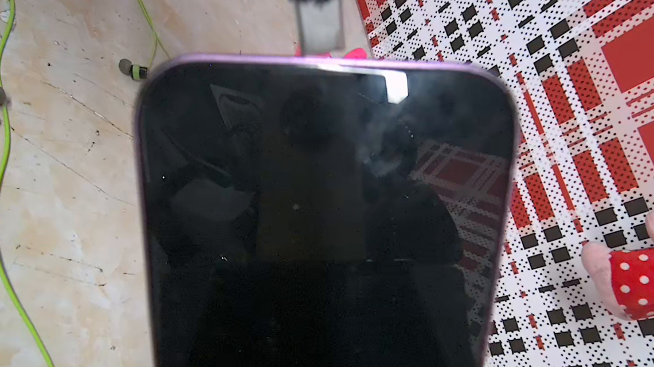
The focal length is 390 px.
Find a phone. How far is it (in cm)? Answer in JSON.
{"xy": [325, 176], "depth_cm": 7.4}
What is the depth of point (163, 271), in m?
0.078
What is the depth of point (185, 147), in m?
0.073
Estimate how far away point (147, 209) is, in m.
0.075
